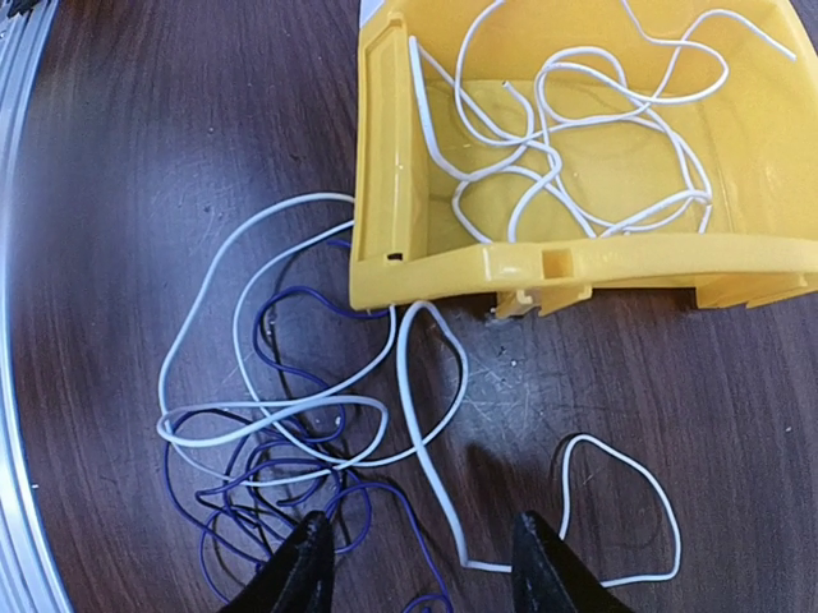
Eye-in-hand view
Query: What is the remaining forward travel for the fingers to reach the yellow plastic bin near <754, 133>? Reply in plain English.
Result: The remaining forward travel before the fingers are even with the yellow plastic bin near <754, 133> is 9.0 cm.
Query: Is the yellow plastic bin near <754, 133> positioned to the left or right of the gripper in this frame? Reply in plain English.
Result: Relative to the gripper, the yellow plastic bin near <754, 133> is on the right.
